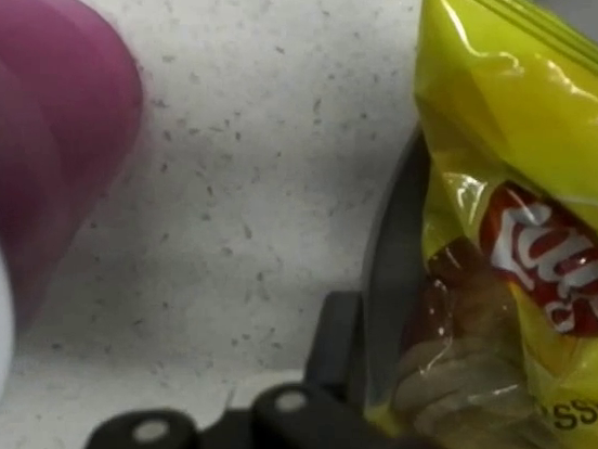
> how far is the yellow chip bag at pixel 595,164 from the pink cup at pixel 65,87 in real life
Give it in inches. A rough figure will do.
Around 5 in
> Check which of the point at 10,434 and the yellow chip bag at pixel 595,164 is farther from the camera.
The point at 10,434
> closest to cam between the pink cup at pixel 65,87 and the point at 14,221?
The point at 14,221
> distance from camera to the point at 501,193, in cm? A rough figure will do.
Around 18 cm
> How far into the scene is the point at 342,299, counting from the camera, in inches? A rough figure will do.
Around 6 in
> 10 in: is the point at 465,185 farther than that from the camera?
Nope
